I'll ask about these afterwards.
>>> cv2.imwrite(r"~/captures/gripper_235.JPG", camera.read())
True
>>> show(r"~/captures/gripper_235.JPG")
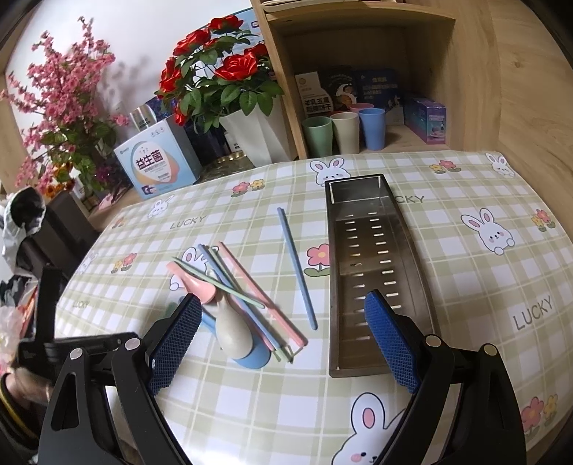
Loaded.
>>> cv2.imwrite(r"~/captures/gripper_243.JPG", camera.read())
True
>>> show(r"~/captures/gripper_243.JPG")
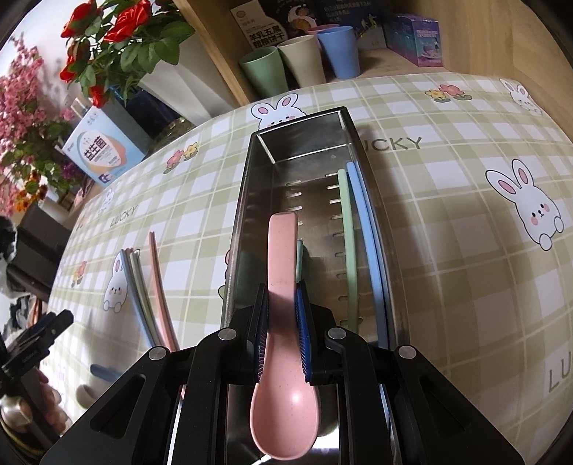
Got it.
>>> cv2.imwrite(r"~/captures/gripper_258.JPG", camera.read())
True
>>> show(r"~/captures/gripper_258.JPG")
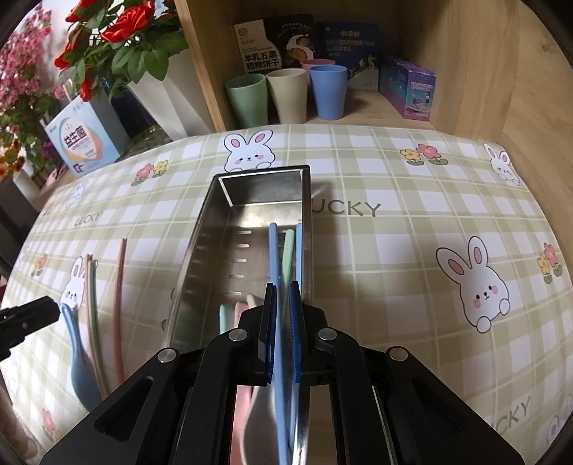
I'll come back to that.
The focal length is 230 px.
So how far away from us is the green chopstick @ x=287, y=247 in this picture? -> 19.4 centimeters.
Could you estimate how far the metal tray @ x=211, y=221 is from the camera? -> 19.6 centimeters.
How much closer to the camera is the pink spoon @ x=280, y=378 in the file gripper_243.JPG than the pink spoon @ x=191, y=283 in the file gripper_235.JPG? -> 19.7 centimeters.
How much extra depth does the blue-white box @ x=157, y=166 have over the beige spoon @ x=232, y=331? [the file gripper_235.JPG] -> 42.6 centimeters.
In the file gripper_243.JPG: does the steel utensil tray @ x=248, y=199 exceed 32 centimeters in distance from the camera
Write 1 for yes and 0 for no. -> 0
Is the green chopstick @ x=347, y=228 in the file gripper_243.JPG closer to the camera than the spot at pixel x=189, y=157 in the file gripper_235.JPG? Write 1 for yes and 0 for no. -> 1
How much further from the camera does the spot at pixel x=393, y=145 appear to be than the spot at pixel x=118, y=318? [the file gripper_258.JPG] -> 11.5 centimeters.
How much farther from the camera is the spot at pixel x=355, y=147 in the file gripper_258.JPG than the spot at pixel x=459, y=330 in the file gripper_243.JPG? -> 18.9 centimeters.
